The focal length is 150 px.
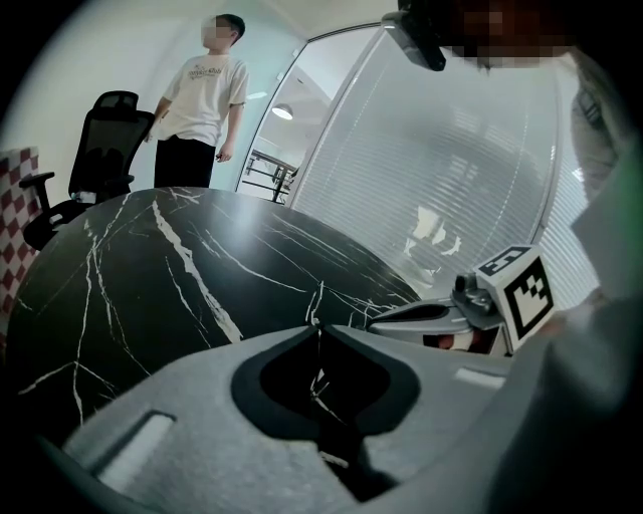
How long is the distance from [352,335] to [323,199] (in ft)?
2.53

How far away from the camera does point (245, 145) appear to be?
1182mm

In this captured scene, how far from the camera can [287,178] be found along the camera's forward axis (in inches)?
81.17

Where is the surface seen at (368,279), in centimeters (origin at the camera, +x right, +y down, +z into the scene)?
(11.0, 5.7, 35.3)

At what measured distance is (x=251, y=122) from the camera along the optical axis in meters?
1.08

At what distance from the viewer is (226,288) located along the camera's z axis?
6.01 inches

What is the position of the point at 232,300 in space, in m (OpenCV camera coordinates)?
(-0.095, 0.047, 0.144)

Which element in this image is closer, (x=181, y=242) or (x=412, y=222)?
(x=181, y=242)

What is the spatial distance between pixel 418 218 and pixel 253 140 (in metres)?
1.60

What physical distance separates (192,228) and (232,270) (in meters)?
0.12

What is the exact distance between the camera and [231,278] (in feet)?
0.55

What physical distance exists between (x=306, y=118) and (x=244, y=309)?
3.08 metres

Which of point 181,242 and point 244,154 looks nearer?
point 181,242

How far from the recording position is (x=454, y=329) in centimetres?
9.8

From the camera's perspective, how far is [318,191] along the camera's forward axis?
785 mm

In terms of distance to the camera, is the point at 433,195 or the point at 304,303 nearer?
the point at 304,303

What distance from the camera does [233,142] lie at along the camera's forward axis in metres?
0.67

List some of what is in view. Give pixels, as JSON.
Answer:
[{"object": "table", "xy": [151, 270]}]
